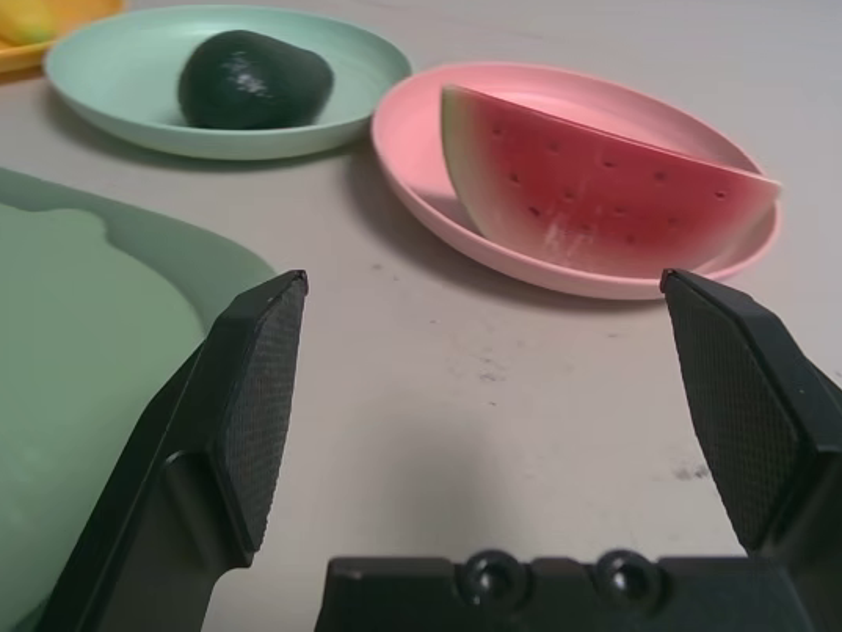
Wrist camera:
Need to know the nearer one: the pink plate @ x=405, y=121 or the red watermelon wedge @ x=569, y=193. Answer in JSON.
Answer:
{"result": "red watermelon wedge"}
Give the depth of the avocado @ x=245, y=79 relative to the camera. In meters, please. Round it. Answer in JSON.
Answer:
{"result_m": 0.28}
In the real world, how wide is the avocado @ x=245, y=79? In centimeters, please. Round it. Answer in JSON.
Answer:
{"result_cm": 5}
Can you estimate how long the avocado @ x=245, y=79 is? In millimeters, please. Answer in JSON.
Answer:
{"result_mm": 73}
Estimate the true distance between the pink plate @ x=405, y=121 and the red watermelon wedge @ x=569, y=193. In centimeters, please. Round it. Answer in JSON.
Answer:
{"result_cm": 11}
